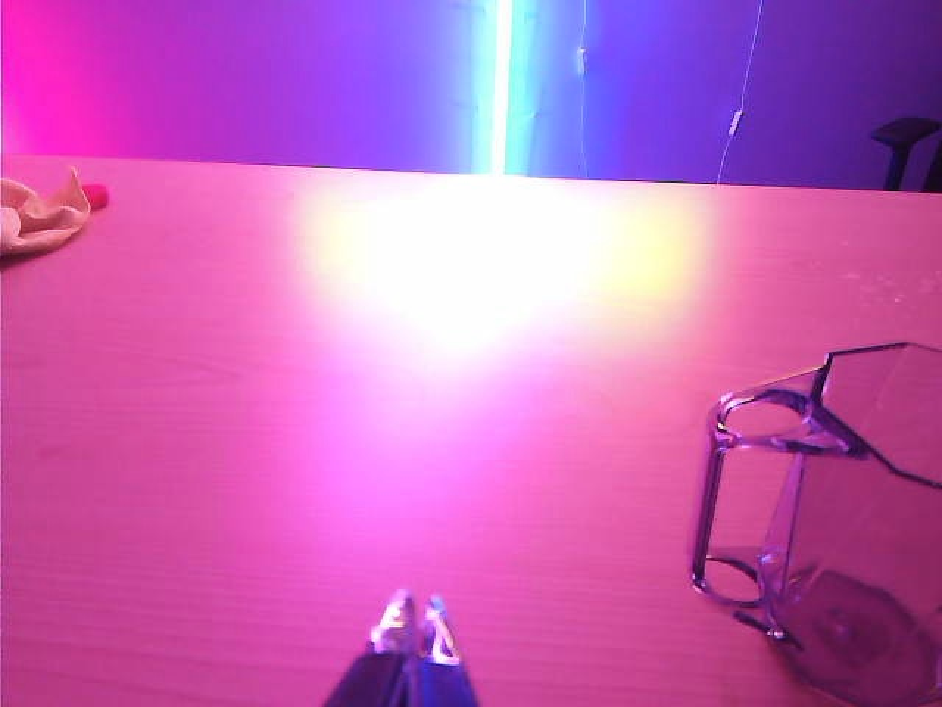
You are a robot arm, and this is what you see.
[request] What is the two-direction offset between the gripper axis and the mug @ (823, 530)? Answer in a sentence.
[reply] You'd move 109 mm to the right and 62 mm down.
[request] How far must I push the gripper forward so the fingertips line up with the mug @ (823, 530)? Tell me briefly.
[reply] 85 mm from the fingertips.
